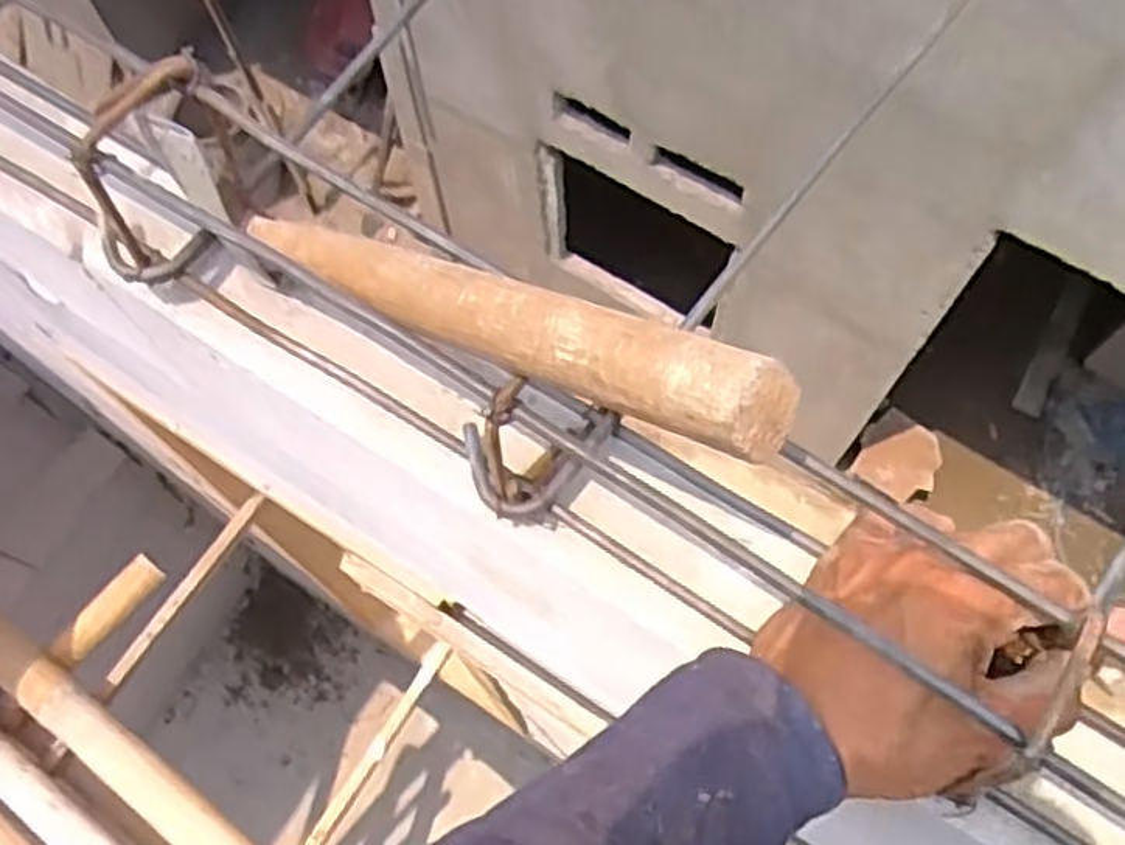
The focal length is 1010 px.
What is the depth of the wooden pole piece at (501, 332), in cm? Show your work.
Endpoints: (254, 218), (793, 423)
Physical span ≈ 20.7 cm
Apparent span = sqrt((793 - 254)^2 + (423 - 218)^2) = 577 px
Distance from the camera = focal length * physical span / apparent span = 1010 * 20.7 / 577 = 36.2 cm
